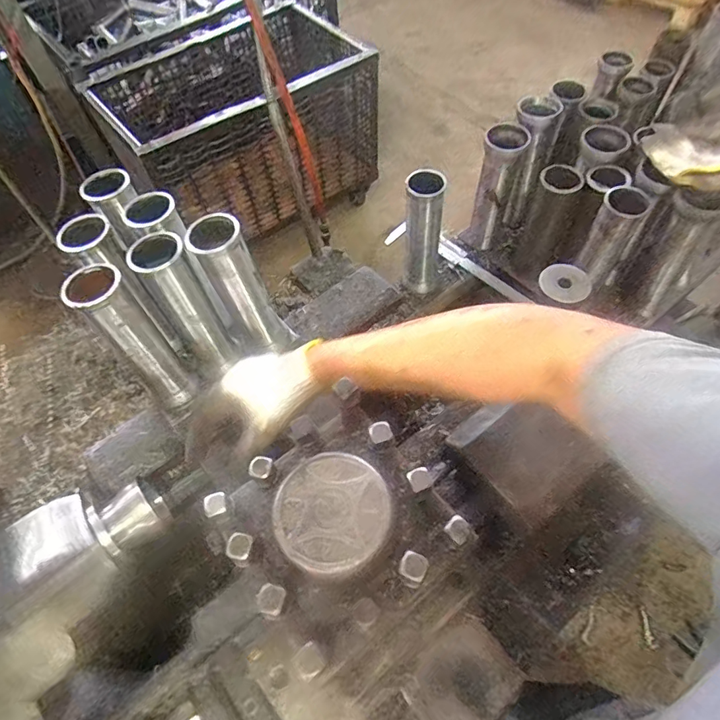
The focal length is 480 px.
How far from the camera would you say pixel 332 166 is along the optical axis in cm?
175.6

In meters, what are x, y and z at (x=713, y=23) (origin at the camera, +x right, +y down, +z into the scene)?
(0.510, -0.485, 0.687)

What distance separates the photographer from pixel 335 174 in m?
1.791

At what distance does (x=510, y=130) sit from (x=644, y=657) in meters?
1.257

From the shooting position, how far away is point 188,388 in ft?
1.825

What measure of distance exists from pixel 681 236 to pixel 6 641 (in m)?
0.762

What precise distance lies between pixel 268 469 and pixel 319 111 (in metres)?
1.494

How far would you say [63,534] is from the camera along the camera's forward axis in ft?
1.264

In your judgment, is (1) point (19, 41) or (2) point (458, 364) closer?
(2) point (458, 364)

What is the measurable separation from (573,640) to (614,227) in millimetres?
1089

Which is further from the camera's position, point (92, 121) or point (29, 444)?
point (92, 121)

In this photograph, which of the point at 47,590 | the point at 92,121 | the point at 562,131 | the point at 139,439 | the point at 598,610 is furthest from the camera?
the point at 92,121

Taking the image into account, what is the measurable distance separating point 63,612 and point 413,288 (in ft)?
1.867

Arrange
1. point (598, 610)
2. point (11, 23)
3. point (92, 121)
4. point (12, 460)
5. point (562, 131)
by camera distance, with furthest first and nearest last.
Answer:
point (92, 121) → point (11, 23) → point (598, 610) → point (12, 460) → point (562, 131)

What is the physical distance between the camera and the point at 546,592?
0.491m

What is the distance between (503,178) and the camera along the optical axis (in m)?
0.647

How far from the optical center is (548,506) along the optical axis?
1.448 feet

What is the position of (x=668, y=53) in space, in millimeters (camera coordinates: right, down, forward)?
(527, -525, 815)

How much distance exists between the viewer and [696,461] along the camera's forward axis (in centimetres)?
25.5

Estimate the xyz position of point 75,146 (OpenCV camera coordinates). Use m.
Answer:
(-1.060, -0.794, 1.777)

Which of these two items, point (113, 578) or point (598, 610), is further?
point (598, 610)

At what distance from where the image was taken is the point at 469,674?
440mm

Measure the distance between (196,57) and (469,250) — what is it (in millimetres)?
1527
